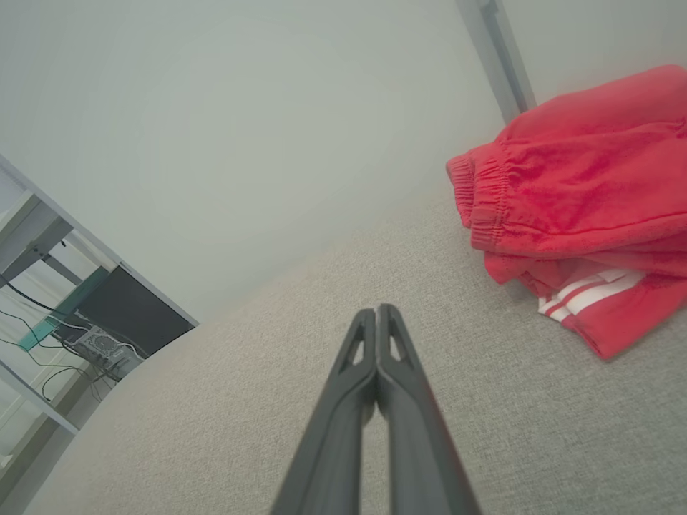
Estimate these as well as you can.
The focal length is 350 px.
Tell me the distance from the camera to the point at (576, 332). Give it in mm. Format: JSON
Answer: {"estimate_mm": 190}
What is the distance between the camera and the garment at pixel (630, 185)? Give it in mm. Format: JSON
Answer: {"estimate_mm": 178}
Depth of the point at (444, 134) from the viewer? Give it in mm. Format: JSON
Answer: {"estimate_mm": 748}
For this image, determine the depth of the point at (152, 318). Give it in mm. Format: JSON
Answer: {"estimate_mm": 1785}
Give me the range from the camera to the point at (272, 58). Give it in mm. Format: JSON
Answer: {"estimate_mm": 708}
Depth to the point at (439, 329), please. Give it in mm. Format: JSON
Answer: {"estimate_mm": 253}
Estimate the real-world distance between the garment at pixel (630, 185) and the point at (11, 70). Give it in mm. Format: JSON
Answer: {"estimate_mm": 1036}
